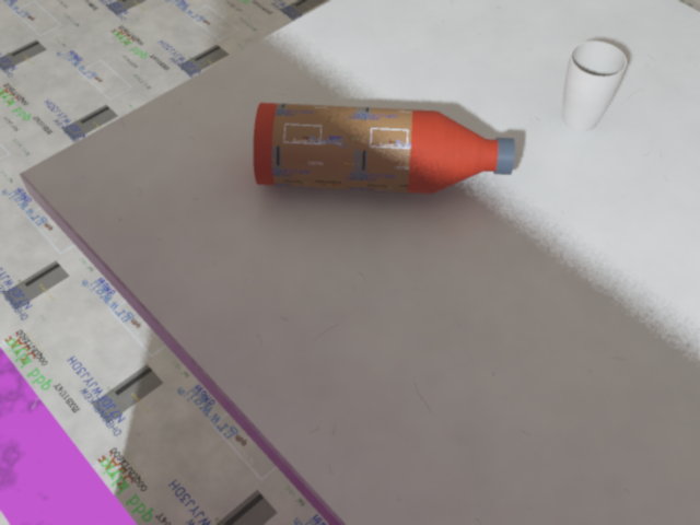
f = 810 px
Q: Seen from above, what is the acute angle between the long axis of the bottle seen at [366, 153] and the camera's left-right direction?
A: 4 deg
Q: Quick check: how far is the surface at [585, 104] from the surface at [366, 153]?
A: 20.2 centimetres
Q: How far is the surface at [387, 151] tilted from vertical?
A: 44 deg
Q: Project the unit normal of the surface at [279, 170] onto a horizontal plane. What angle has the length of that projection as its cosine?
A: 9 deg
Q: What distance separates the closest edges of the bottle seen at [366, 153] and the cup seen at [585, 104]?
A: 7.6 centimetres
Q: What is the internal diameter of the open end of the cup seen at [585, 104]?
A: 4.4 centimetres
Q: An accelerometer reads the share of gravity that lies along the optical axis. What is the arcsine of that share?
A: 53 deg
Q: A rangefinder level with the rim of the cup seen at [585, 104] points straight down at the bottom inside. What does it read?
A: 6.3 centimetres
